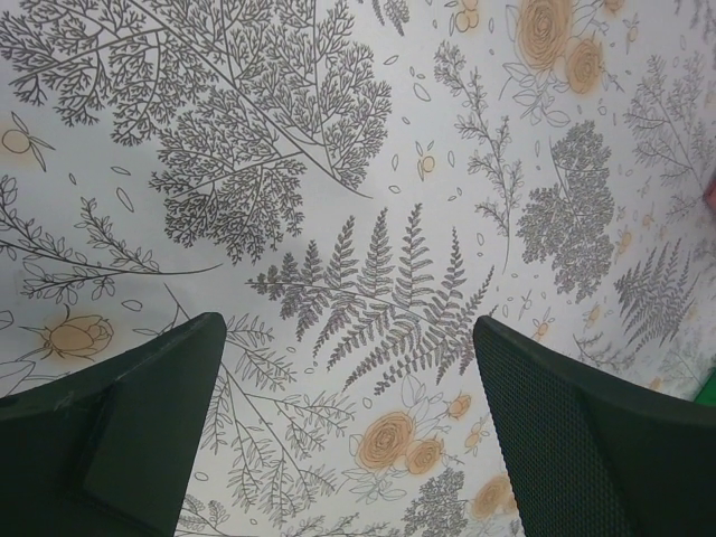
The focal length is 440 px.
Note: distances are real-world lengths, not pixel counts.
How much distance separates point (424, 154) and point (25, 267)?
0.162 metres

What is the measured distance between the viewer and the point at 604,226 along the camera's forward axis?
11.75 inches

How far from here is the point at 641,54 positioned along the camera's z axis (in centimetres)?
25.9

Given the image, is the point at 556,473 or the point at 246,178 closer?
the point at 556,473

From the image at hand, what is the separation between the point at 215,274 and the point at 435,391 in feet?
0.514

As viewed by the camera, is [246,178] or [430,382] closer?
[246,178]

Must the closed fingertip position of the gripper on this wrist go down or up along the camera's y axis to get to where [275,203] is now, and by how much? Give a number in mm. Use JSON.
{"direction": "up", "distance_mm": 46}

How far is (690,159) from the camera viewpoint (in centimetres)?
32.8

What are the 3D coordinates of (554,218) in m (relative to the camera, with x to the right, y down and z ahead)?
(0.126, -0.033, 0.268)

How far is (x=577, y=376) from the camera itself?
0.302ft

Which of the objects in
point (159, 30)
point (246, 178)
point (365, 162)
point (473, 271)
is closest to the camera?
point (159, 30)

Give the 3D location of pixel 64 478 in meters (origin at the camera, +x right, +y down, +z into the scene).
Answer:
(-0.045, 0.032, 0.068)

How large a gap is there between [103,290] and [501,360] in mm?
134

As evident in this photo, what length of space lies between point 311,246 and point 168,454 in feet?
0.341

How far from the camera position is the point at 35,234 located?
0.453ft

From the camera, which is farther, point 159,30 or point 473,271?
point 473,271

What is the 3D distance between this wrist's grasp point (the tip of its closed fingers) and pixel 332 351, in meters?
0.069

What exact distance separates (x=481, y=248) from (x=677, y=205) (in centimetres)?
21.2

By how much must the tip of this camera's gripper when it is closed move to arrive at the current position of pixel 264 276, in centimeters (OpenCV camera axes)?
(-3.4, -1.6, 3.4)

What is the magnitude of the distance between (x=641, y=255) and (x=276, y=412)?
0.996ft

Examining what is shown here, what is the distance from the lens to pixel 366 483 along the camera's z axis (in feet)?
0.857

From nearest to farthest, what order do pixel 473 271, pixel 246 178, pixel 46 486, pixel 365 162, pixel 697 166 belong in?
pixel 46 486, pixel 246 178, pixel 365 162, pixel 473 271, pixel 697 166

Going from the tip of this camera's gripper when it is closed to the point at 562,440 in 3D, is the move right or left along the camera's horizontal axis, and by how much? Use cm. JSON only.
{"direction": "right", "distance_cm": 4.4}

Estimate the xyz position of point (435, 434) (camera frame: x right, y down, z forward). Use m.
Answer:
(0.055, 0.103, 0.279)

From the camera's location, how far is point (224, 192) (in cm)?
16.4

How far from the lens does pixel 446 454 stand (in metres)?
0.294

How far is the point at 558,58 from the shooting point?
0.226 meters
